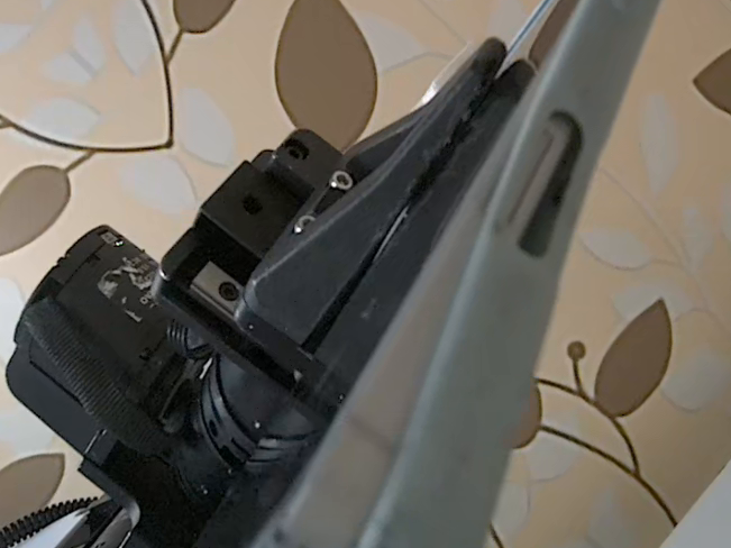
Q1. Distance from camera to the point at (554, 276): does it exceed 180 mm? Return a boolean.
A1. false

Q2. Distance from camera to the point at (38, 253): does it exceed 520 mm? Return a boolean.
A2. true

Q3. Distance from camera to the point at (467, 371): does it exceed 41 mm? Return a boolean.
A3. true

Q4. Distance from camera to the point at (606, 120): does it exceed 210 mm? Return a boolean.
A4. false

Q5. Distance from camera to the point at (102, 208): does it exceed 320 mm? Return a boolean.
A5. true

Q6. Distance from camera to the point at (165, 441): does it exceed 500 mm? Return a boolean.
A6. false

